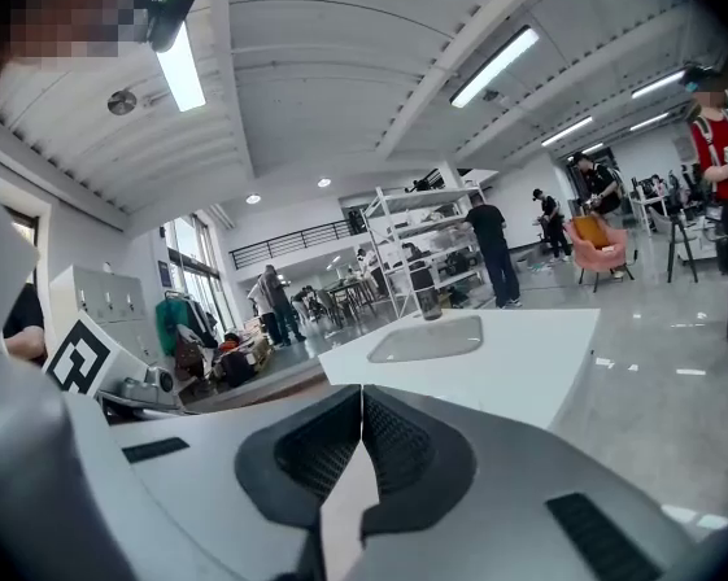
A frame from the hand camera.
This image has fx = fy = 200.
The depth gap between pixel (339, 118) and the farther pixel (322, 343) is 4 ft.
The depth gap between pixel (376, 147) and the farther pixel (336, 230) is 7 ft.
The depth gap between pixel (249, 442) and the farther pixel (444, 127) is 8 ft.
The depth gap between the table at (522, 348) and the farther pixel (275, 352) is 9 ft.
